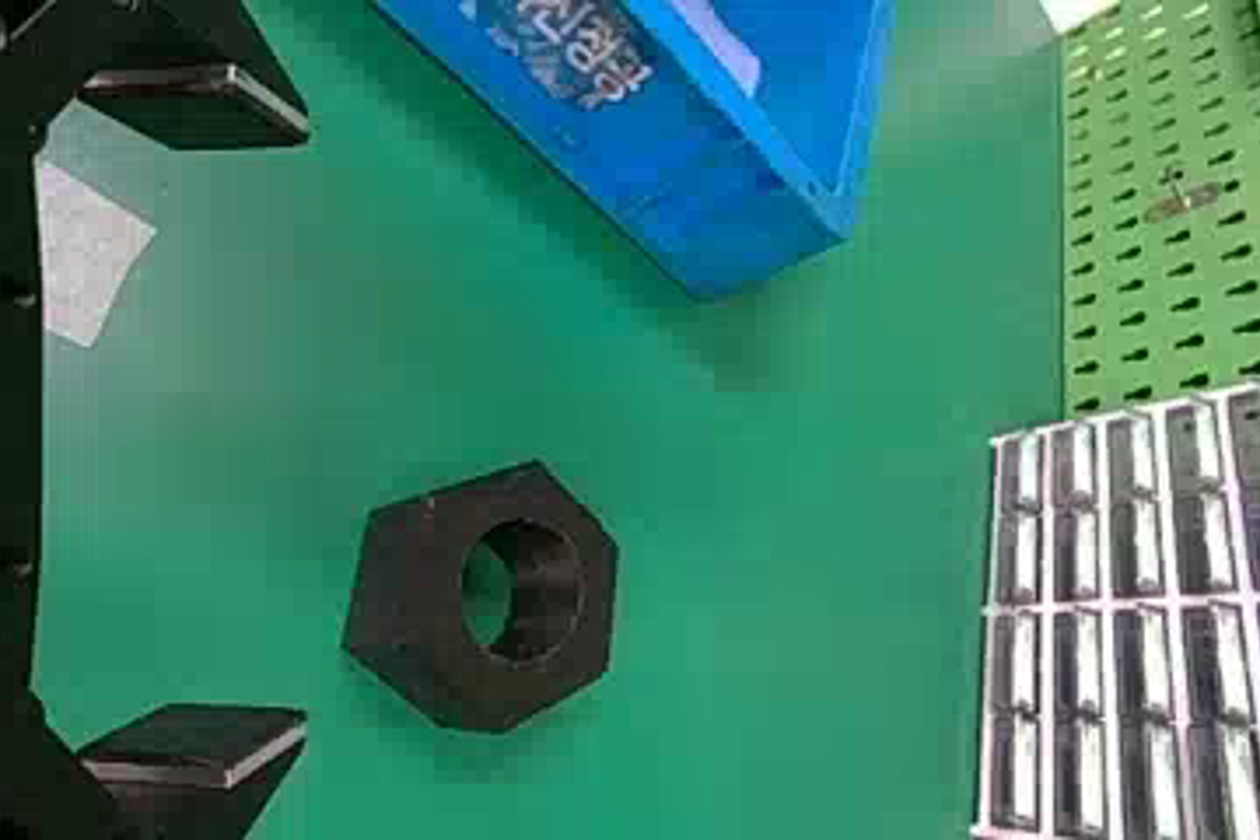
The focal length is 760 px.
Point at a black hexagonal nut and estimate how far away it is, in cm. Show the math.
Pixel: (477, 684)
Edge pixels: (349, 648), (613, 566)
Apparent span = sqrt((613 - 349)**2 + (648 - 566)**2) = 276 px
True span ~ 9.8 cm
Depth = focal length * true span / apparent span = 760 * 9.8 / 276 = 27.0 cm
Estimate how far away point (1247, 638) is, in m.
0.47
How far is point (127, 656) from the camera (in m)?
0.23
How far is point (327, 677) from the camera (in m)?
0.26
